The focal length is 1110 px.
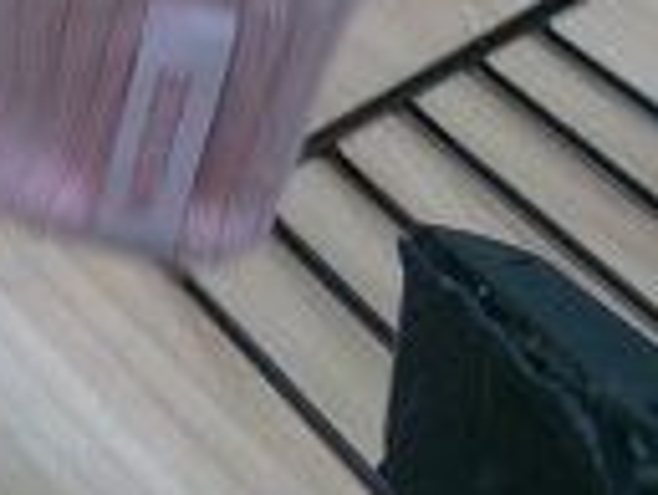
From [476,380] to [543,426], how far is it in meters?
0.01

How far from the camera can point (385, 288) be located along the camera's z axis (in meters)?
0.31

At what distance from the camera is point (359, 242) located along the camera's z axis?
1.027 ft

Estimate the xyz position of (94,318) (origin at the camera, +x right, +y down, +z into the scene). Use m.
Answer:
(-0.059, 0.018, 0.279)

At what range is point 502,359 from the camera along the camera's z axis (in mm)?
91

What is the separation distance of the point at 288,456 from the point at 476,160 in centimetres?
11.3

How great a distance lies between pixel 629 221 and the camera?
1.118 ft

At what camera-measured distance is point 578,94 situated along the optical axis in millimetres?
367

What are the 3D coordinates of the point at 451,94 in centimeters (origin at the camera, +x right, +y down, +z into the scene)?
(3.4, -4.6, 35.5)

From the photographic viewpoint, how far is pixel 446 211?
327 mm

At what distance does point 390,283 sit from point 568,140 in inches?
3.13

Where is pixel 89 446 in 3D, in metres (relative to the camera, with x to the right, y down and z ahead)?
(-0.056, 0.047, 0.258)

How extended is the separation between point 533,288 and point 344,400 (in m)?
0.19

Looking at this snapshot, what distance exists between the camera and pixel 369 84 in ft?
1.15

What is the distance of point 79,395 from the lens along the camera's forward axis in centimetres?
26.5

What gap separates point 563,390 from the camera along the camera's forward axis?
8.5cm
